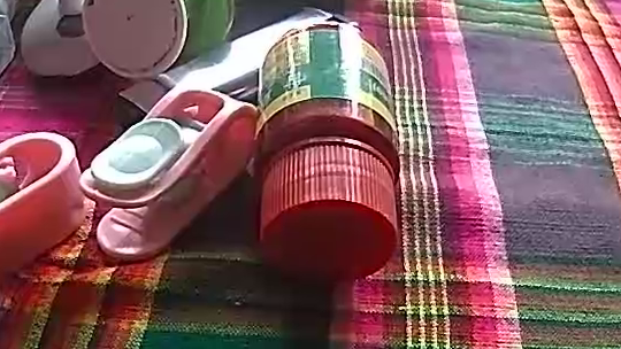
Question: Set the gripper width for the red-capped jar: how wide is it?
Answer: 29 mm

Question: Tell me the distance from the camera to the red-capped jar.
Answer: 135 mm

